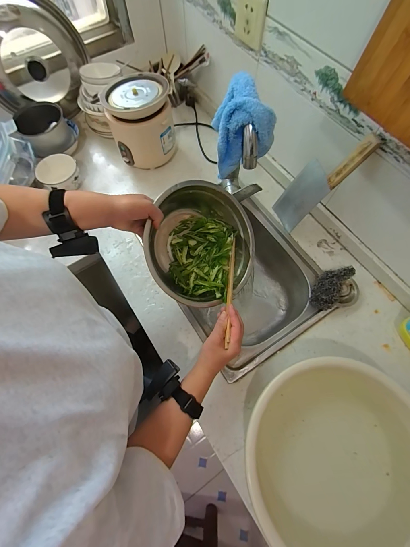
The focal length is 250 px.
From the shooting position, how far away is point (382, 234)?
0.613m

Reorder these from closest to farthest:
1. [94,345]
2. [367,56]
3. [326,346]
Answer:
1. [94,345]
2. [367,56]
3. [326,346]

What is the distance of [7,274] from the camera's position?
0.230 meters

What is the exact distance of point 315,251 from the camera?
0.641 metres

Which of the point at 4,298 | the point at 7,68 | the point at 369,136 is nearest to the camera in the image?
the point at 4,298

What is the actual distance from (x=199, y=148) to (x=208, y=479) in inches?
52.44

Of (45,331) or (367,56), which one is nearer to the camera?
(45,331)

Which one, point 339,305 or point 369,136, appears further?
point 339,305

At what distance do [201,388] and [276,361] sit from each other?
203mm

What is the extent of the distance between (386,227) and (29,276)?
2.383 ft

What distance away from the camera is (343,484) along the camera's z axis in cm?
44.2

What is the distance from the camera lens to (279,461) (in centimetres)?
45.5

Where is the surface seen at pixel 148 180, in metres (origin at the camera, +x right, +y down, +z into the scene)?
(-0.175, -0.288, 0.758)

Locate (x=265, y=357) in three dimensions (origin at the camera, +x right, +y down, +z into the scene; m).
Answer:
(0.135, 0.188, 0.548)

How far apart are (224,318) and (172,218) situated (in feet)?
0.769

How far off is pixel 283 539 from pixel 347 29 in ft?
5.610

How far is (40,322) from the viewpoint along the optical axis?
0.763 feet

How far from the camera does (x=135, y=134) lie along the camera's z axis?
0.623 m

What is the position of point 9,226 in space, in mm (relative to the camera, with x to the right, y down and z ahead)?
(-278, -67, 350)

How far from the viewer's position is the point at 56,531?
0.531 ft

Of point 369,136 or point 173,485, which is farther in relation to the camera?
point 369,136

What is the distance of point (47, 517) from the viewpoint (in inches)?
6.74

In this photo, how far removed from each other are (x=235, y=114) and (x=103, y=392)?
1.317 ft
